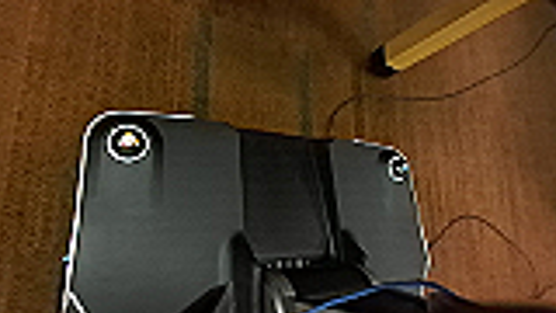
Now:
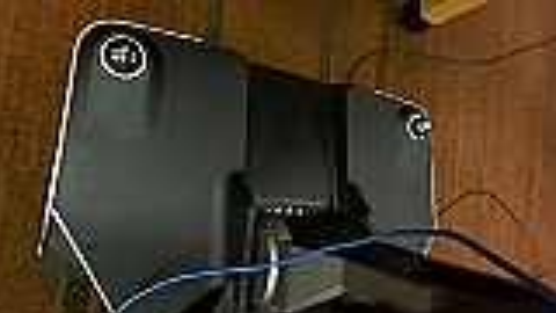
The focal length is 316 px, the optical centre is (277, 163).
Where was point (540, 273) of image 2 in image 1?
[540, 289]
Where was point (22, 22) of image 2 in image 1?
[26, 112]
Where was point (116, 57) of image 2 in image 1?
[122, 144]
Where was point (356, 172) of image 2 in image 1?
[347, 219]
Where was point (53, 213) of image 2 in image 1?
[71, 297]
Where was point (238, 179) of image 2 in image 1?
[238, 239]
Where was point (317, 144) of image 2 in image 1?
[308, 196]
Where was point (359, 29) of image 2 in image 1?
[333, 81]
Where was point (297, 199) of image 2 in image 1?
[295, 252]
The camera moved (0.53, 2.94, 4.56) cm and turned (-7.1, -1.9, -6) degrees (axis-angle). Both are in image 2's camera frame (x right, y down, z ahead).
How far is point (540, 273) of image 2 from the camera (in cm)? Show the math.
Same point in image 1: (540, 289)
Lens distortion: small
Without the rotation = (540, 289) rotated by (7.1, 1.9, 6) degrees = (533, 275)
Disparity in x = 533 − 540 = -7 px, too small to triangulate
Estimated depth ≈ 134.0 cm
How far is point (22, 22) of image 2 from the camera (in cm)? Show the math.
Same point in image 1: (26, 112)
Lens distortion: small
Without the rotation = (26, 112) rotated by (7.1, 1.9, 6) degrees = (43, 47)
Disparity in y = 47 − 22 = 25 px
Pixels from centre = 47 − 163 = -116 px
Depth = (focal length × move down − pixels from centre × move ahead) / disparity = (316 × 2.94 − (-116) × 4.56) / 25 = (929.04 − (-528.96)) / 25 = 1458 / 25 = 58.3 cm
